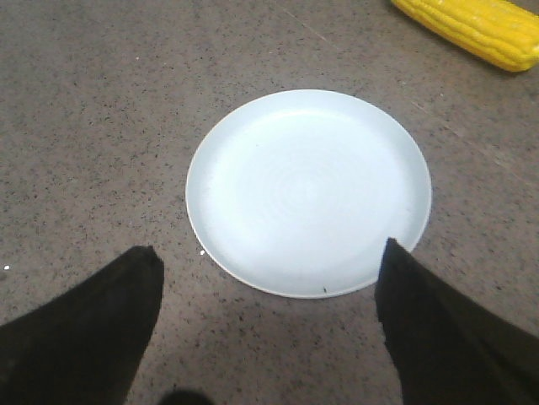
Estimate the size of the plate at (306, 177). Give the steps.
Physical size ~ 18.0 cm
Edge pixels: (186, 193), (430, 193)
Size in the image = 430 - 186 = 244 px
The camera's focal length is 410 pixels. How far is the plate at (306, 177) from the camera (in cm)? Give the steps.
Depth = focal length * physical size / size in the image = 410 * 18.0 / 244 = 30.2 cm
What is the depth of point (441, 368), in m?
0.082
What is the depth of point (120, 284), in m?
0.091
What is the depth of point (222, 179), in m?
0.333
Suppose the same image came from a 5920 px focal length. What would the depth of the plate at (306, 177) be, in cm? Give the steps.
Depth = focal length * physical size / size in the image = 5920 * 18.0 / 244 = 436.7 cm
